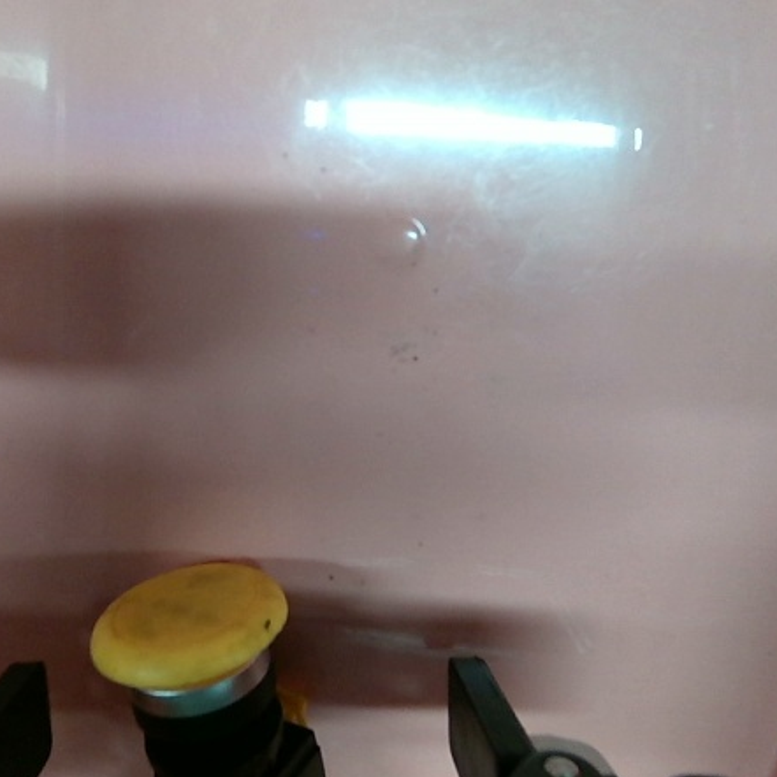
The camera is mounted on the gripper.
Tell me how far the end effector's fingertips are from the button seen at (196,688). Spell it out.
four centimetres
